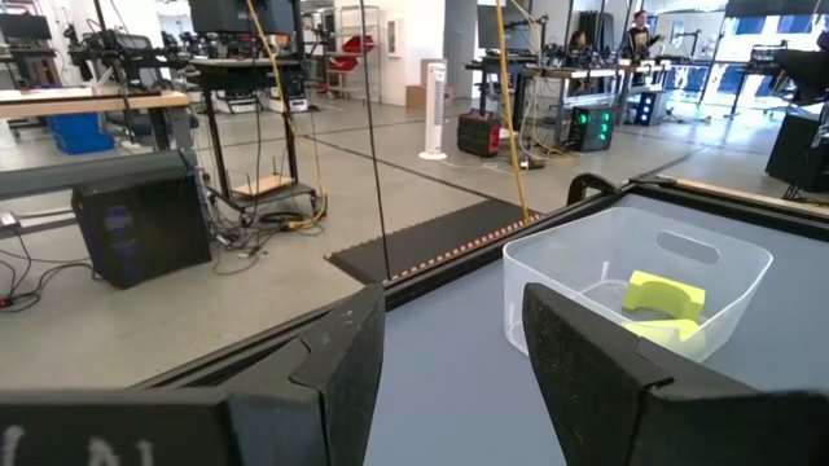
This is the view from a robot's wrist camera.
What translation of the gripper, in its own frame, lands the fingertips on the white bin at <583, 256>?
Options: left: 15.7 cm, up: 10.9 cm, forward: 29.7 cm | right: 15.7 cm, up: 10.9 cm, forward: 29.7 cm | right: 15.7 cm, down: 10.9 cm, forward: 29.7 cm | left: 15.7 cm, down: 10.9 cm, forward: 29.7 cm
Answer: right: 15.7 cm, down: 10.9 cm, forward: 29.7 cm
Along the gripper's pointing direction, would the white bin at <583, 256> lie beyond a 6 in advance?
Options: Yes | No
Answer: Yes
